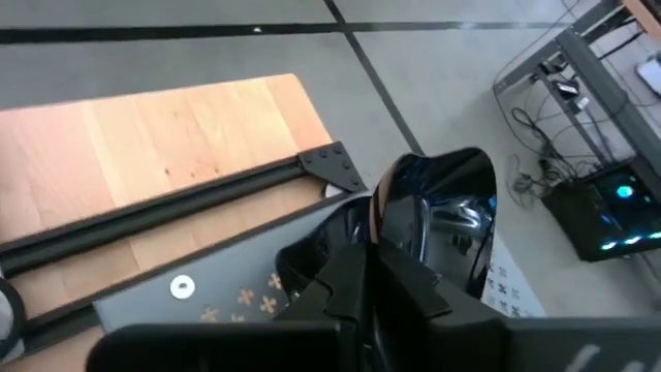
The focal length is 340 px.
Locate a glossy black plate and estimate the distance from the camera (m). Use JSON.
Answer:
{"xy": [434, 211], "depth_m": 0.137}

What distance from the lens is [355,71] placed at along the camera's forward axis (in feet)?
5.864

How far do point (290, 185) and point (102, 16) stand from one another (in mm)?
1416

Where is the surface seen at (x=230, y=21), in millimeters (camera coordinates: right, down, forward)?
(-476, -782, 1547)

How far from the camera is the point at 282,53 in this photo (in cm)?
160.9

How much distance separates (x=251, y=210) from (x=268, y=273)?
0.537ft

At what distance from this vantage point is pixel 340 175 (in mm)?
358

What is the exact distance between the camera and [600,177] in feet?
6.150

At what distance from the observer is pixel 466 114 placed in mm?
2099

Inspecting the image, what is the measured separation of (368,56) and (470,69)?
89.4 cm

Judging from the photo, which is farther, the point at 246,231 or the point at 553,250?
the point at 553,250

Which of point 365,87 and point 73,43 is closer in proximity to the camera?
point 73,43

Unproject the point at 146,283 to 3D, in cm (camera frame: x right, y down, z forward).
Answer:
(-7.5, 3.8, 13.3)

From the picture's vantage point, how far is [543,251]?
73.73 inches

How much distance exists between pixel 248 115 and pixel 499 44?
9.721ft

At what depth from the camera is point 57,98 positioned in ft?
3.510

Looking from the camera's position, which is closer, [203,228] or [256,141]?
[203,228]

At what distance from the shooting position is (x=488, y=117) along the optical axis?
2.194 meters
